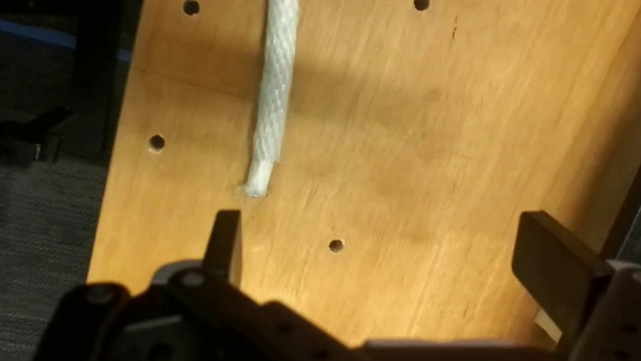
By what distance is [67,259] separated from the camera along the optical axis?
3.591ft

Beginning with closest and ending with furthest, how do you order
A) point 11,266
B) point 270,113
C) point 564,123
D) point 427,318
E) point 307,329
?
1. point 307,329
2. point 270,113
3. point 564,123
4. point 427,318
5. point 11,266

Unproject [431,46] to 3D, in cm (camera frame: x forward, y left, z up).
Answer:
(31.0, -6.6, 8.0)

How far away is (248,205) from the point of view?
0.322m

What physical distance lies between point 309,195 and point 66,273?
3.203 feet

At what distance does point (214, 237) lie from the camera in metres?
0.135

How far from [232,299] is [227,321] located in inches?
0.48

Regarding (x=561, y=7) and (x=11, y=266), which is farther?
(x=11, y=266)

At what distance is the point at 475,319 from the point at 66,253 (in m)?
0.978

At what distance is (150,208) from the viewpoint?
31.1 centimetres

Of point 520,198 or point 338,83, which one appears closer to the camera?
point 338,83

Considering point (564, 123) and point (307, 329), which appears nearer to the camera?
point (307, 329)

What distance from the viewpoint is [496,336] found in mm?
388

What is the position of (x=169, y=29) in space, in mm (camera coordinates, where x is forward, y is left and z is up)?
(280, 85, 85)

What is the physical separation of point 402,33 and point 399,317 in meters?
0.195

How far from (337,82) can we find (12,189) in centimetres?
96.8

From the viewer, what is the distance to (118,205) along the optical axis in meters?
0.307

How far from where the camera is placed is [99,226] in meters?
0.309

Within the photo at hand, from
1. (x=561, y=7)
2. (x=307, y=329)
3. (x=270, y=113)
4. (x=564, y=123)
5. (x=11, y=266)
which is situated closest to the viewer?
(x=307, y=329)

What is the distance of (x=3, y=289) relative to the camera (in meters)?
1.085

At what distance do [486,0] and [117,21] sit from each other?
82.6 cm

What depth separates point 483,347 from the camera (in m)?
0.098

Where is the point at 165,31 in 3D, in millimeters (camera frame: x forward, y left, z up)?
(280, 87, 84)
